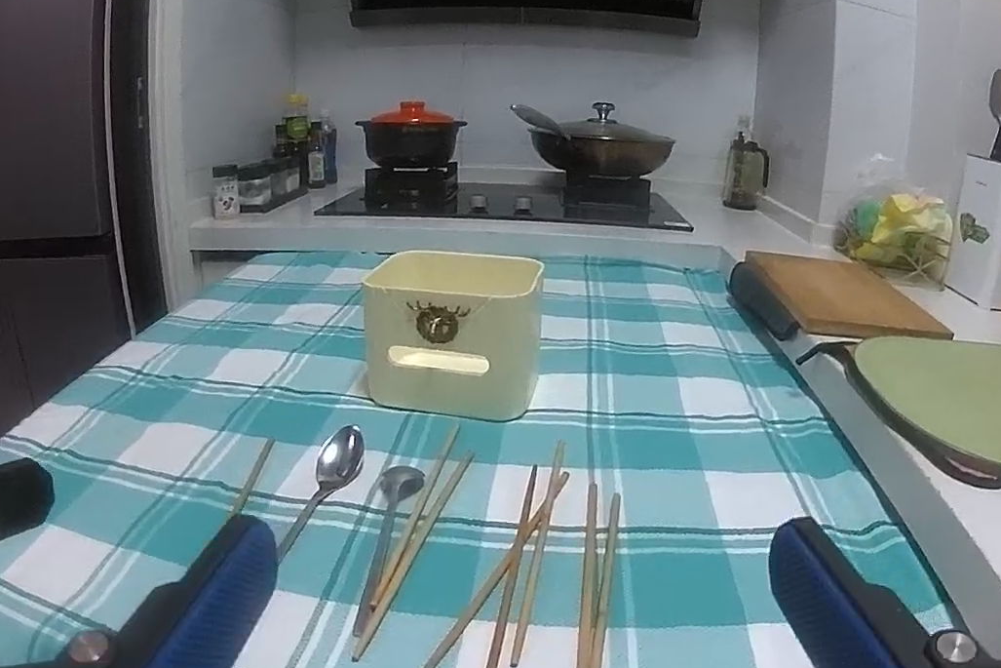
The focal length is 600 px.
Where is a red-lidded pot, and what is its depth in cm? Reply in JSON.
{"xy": [413, 135], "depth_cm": 119.7}
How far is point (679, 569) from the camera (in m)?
0.38
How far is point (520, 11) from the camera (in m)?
1.37
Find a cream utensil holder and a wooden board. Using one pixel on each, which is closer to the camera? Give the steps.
Cream utensil holder: at (451, 324), depth ≈ 52.5 cm
Wooden board: at (830, 297), depth ≈ 68.8 cm
Depths: 52.5 < 68.8
Answer: cream utensil holder
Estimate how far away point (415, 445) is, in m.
0.51
